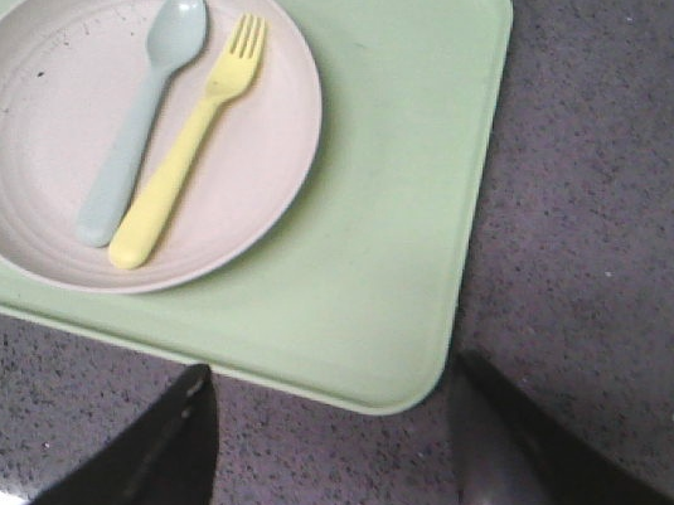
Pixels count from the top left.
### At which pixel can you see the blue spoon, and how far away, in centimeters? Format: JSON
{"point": [140, 116], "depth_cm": 34.2}

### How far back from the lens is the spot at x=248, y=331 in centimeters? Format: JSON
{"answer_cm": 31.4}

